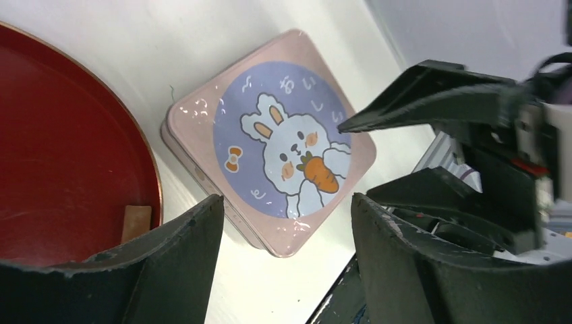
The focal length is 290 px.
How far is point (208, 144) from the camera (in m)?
0.259
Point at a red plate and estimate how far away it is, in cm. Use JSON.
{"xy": [78, 168], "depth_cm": 24.9}
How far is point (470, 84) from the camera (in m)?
0.173
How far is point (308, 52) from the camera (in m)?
0.321
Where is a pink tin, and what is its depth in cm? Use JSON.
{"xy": [253, 138], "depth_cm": 28.4}
